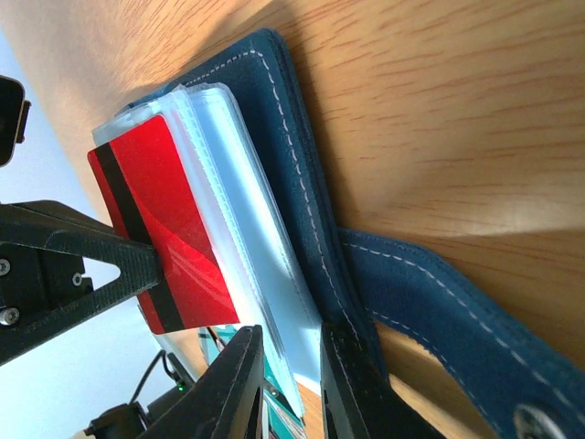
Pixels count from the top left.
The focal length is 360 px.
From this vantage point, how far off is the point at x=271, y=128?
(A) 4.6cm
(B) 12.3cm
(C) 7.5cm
C
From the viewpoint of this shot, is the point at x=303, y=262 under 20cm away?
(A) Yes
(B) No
A
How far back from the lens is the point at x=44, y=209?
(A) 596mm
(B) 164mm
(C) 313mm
B
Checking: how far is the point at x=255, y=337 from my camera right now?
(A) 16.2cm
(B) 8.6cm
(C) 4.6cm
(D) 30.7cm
B
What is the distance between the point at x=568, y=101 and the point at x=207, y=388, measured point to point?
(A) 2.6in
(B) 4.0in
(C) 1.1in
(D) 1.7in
A
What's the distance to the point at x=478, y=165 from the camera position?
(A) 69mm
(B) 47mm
B
